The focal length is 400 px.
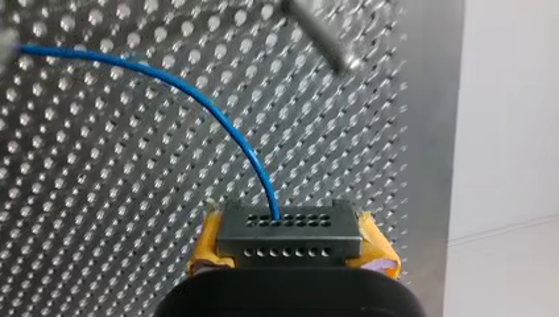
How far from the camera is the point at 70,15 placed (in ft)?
0.919

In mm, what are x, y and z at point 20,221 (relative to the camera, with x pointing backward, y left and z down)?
(-362, 237, 47)

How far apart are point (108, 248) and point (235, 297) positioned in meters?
0.349

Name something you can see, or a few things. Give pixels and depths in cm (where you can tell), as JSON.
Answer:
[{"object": "perforated desk", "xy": [99, 198], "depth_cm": 35.6}, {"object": "blue cable", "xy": [218, 111]}, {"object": "dark perforated connector block", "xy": [290, 231], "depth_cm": 11.4}]

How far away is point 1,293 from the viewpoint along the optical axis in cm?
39.8

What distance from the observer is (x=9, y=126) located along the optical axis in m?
0.315

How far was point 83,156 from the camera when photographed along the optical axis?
33.5 centimetres

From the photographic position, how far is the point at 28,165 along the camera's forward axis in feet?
1.095

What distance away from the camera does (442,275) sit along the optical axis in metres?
0.462

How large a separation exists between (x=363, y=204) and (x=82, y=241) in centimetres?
27.3

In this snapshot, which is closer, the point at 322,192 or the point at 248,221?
the point at 248,221

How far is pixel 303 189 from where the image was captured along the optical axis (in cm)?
37.8

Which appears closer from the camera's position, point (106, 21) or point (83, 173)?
point (106, 21)

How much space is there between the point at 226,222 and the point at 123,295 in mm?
357

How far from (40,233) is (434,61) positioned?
1.249 ft

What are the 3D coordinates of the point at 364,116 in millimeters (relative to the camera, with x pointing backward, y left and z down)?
(-347, -73, -46)

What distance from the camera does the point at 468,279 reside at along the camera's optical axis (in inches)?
46.27

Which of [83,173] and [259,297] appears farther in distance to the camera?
[83,173]
